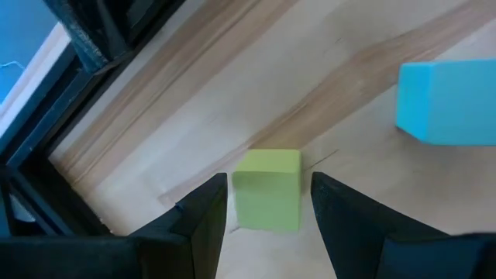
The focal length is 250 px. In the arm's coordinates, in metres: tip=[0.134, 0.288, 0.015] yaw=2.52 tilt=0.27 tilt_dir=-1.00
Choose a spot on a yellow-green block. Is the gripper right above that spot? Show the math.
Yellow-green block: at (267, 190)
Going straight down, the gripper lands at: (273, 185)
Offset right in the image ≈ -0.002 m
Offset up in the image ≈ -0.003 m
Image right, in the arm's axes = (cos(yaw), sin(yaw)) = (cos(2.52), sin(2.52)) = (-0.813, 0.582)
Image up, in the arm's axes = (-sin(yaw), cos(yaw)) = (-0.582, -0.813)
Move = offset right × image right + offset up × image up = -0.002 × (-0.813, 0.582) + (-0.003) × (-0.582, -0.813) = (0.003, 0.001) m
New position = tip + move = (0.134, 0.288) + (0.003, 0.001) = (0.137, 0.289) m
Distance to move = √(0.003² + 0.001²) = 0.003 m
Lined up (within 0.02 m)? 0.003 < 0.02, so yes
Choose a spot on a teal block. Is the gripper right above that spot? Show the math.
Teal block: at (446, 101)
Going straight down, the gripper lands at: (273, 185)
Offset right in the image ≈ 0.060 m
Offset up in the image ≈ 0.037 m
Image right, in the arm's axes = (cos(yaw), sin(yaw)) = (cos(2.52), sin(2.52)) = (-0.813, 0.582)
Image up, in the arm's axes = (-sin(yaw), cos(yaw)) = (-0.582, -0.813)
Move = offset right × image right + offset up × image up = 0.060 × (-0.813, 0.582) + 0.037 × (-0.582, -0.813) = (-0.070, 0.005) m
New position = tip + move = (0.134, 0.288) + (-0.070, 0.005) = (0.064, 0.293) m
Distance to move = √((-0.070)² + 0.005²) = 0.070 m
Lined up (within 0.02 m)? 0.070 ≥ 0.02, so no
